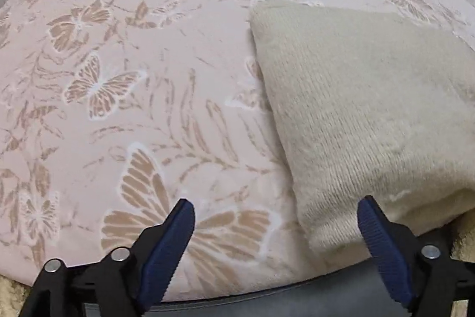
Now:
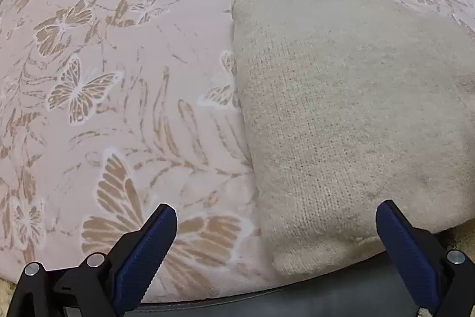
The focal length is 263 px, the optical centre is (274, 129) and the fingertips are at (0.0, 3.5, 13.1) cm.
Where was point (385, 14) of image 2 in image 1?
[398, 29]
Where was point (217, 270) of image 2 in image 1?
[246, 264]
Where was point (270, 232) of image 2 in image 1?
[305, 223]
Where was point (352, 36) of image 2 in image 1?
[371, 47]
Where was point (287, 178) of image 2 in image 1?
[319, 173]
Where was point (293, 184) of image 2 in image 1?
[325, 179]
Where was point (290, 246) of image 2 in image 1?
[326, 236]
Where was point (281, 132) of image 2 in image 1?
[311, 131]
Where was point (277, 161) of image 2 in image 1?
[308, 158]
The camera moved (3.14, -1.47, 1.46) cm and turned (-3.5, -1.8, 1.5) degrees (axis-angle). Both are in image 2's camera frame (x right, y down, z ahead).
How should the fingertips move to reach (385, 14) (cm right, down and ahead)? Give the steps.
In image 1: (398, 29)
Lens distortion: too large to triangulate
Depth ≈ 21.7 cm
Right of the camera ≈ 10.6 cm
Down from the camera ≈ -10.9 cm
From the fingertips = (right, down, depth) − fingertips = (10.6, -10.9, 21.7) − (0.0, 3.5, 13.1) = (10.6, -14.4, 8.6) cm
Between the fingers? no
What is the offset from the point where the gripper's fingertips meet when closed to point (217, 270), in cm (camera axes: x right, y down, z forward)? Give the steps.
In image 1: (246, 264)
Lens distortion: too large to triangulate
Depth ≈ 18.3 cm
Right of the camera ≈ -4.5 cm
Down from the camera ≈ 11.1 cm
From the fingertips = (right, down, depth) − fingertips = (-4.5, 11.1, 18.3) − (0.0, 3.5, 13.1) = (-4.5, 7.6, 5.2) cm
Between the fingers? no
